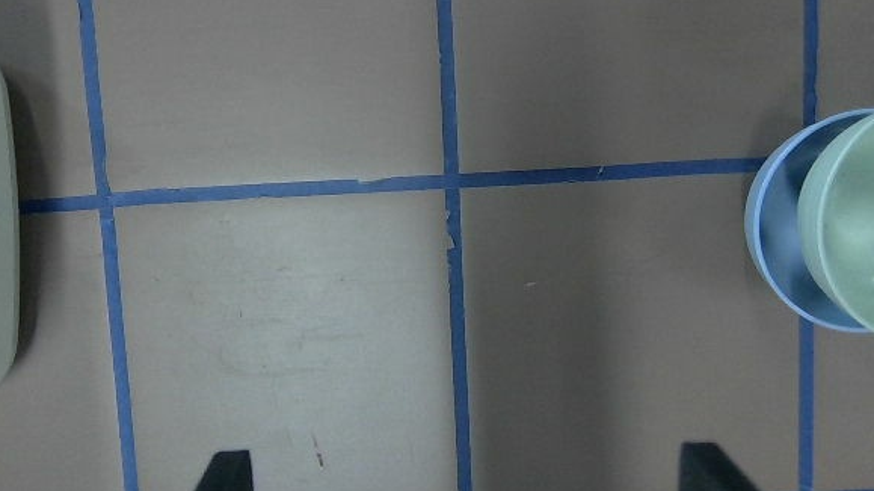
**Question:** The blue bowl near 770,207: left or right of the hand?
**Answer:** right

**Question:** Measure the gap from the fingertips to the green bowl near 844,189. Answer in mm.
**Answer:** 412

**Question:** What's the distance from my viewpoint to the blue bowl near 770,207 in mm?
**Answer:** 443

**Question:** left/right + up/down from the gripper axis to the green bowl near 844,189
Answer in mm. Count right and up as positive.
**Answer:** [272, 38]

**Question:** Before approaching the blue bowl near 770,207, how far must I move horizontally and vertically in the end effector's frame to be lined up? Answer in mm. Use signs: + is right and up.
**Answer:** [215, 27]

